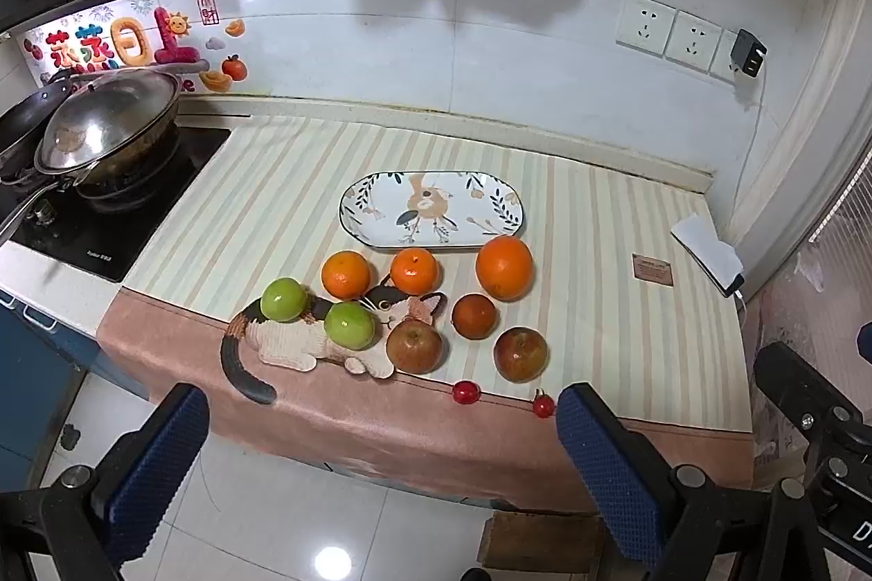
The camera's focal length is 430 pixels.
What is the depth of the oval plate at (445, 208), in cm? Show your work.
Actual size ~ 28.3 cm
Edges: (339, 210), (523, 208)
Size in the image = sqrt((523 - 339)**2 + (210 - 208)**2) = 184 px
Distance = focal length * actual size / size in the image = 430 * 28.3 / 184 = 66.1 cm
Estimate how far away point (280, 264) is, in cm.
61.4
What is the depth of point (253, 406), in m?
0.502
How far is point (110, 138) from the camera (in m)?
0.586
